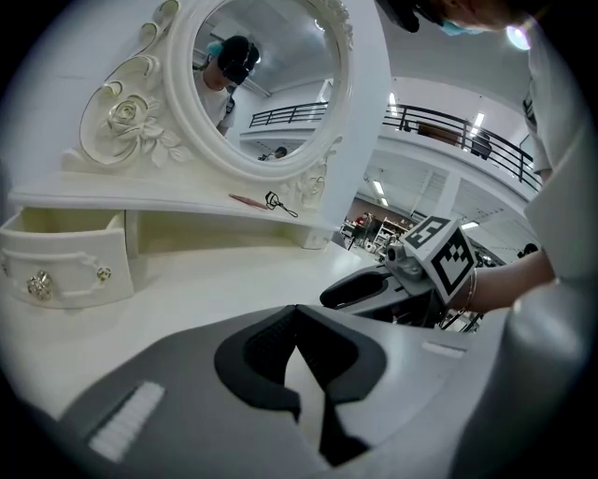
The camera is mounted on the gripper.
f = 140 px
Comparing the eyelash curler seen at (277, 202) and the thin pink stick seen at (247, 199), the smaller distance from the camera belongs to the thin pink stick.
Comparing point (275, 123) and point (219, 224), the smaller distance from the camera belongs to point (219, 224).
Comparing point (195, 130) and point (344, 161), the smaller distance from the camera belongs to point (195, 130).
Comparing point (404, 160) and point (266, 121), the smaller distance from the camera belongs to point (404, 160).
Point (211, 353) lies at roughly 1.8 inches from the camera.
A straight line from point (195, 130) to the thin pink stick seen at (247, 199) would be 6.3 inches long.
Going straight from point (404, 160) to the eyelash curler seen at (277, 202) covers 131.3 inches.
